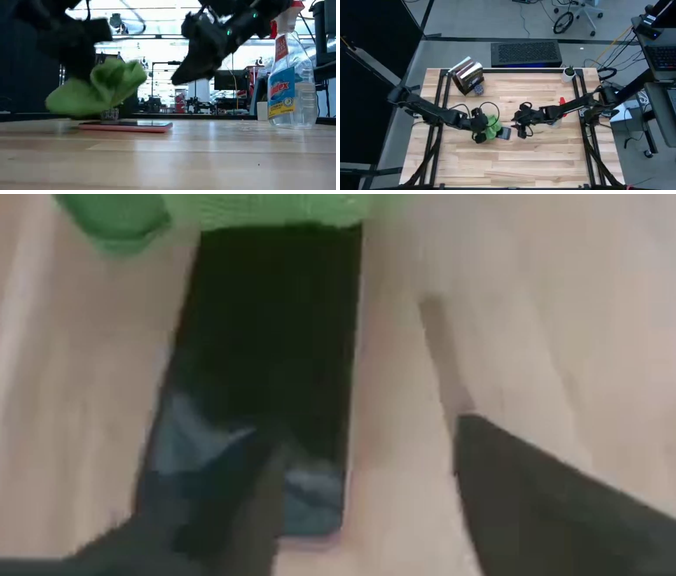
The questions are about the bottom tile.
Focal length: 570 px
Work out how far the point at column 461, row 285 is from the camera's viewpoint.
around 233 mm

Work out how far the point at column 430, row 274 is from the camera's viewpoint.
around 237 mm

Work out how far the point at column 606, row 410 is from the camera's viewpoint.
around 206 mm

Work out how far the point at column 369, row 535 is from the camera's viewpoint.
around 191 mm

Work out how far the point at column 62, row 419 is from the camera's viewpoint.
around 216 mm

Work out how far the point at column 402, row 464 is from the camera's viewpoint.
around 201 mm

